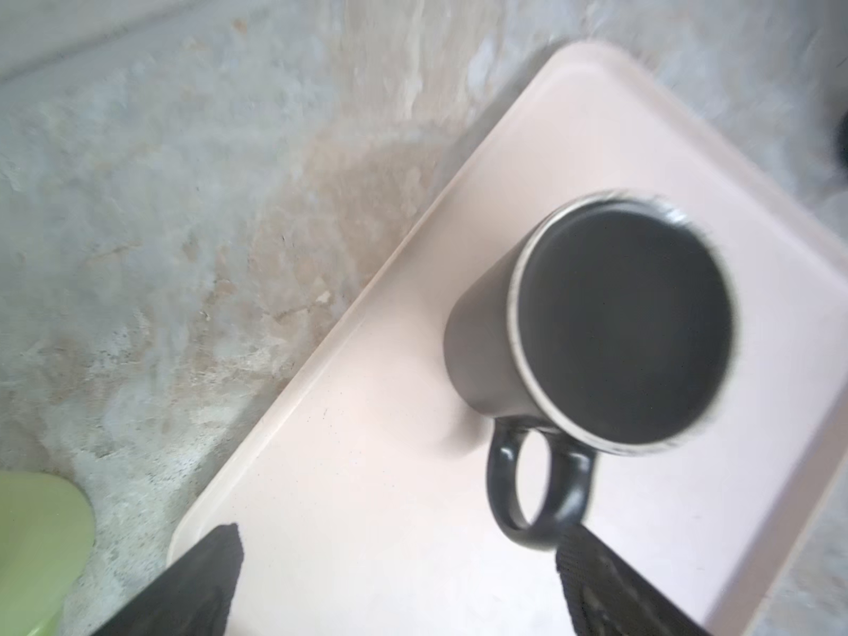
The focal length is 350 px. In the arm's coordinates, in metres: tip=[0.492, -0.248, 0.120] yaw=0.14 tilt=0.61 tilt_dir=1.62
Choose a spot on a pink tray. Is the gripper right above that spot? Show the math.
Pink tray: pixel (347, 486)
Where the gripper would land: (383, 466)
Offset right in the picture ≈ -0.020 m
Offset up in the picture ≈ -0.010 m
Picture right, in the arm's axes = (cos(yaw), sin(yaw)) = (cos(0.14), sin(0.14)) = (0.990, 0.140)
Picture up, in the arm's axes = (-sin(yaw), cos(yaw)) = (-0.140, 0.990)
Move = offset right × picture right + offset up × picture up = -0.020 × (0.990, 0.140) + (-0.010) × (-0.140, 0.990) = (-0.018, -0.013) m
New position = tip + move = (0.492, -0.248) + (-0.018, -0.013) = (0.474, -0.261) m
Distance to move = √((-0.018)² + (-0.013)²) = 0.022 m
Lined up (within 0.02 m)? 0.022 ≥ 0.02, so no
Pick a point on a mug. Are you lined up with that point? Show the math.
Mug: pixel (591, 329)
Where the gripper would land: (383, 466)
Offset right in the picture ≈ 0.063 m
Offset up in the picture ≈ 0.055 m
Picture right, in the arm's axes = (cos(yaw), sin(yaw)) = (cos(0.14), sin(0.14)) = (0.990, 0.140)
Picture up, in the arm's axes = (-sin(yaw), cos(yaw)) = (-0.140, 0.990)
Move = offset right × picture right + offset up × picture up = 0.063 × (0.990, 0.140) + 0.055 × (-0.140, 0.990) = (0.055, 0.063) m
New position = tip + move = (0.492, -0.248) + (0.055, 0.063) = (0.547, -0.185) m
Distance to move = √(0.055² + 0.063²) = 0.084 m
Lined up (within 0.02 m)? 0.084 ≥ 0.02, so no
